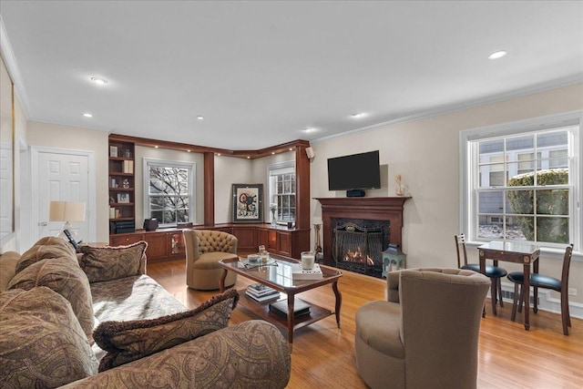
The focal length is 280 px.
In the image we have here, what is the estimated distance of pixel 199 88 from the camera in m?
3.17

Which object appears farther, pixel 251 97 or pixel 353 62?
pixel 251 97

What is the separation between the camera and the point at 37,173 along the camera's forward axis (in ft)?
14.2

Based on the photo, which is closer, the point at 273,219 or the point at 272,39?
the point at 272,39

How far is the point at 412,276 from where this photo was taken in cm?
173

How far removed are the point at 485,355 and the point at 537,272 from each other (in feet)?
4.95

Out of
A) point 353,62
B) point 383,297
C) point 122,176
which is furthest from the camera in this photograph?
point 122,176

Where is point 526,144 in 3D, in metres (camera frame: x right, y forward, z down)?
(2.86, 3.42, -0.61)

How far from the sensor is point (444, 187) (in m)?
3.94

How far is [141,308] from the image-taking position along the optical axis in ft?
7.13

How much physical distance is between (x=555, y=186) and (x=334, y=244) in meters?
3.23

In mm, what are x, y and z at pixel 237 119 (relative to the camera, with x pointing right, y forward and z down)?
(-844, 4379, -1163)

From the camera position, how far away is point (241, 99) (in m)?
3.51

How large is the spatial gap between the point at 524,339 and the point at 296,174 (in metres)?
4.27

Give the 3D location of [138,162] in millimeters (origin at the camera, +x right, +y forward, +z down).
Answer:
(-3181, 5863, -665)

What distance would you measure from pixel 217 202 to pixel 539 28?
6291 mm

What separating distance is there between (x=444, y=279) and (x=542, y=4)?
1892 millimetres

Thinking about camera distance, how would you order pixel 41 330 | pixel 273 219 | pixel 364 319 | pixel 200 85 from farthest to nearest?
pixel 273 219 → pixel 200 85 → pixel 364 319 → pixel 41 330

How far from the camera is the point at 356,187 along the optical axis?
489cm

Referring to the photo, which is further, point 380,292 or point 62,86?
point 380,292

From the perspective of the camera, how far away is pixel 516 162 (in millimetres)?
3508

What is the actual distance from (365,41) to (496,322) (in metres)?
3.08

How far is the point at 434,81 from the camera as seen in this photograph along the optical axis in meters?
3.01
